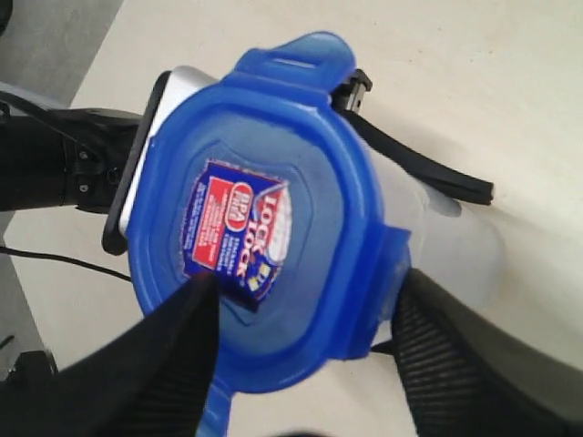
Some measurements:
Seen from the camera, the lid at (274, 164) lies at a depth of 10.7cm.
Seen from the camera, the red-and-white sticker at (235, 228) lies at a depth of 11.2cm.
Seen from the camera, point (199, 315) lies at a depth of 9.7cm.
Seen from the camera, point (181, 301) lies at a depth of 9.6cm.
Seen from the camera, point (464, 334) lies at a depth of 8.3cm.
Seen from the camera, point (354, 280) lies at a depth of 9.1cm.
